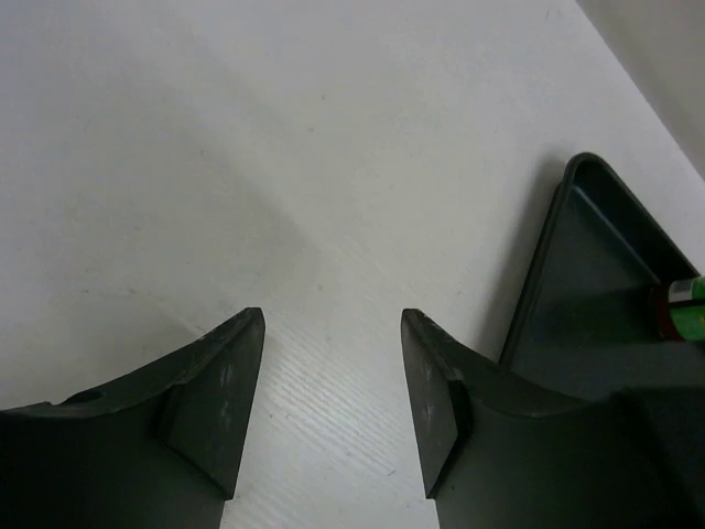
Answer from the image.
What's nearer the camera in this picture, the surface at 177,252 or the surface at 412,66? surface at 177,252
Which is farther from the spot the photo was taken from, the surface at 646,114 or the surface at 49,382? surface at 646,114
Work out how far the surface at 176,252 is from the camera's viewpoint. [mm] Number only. 186
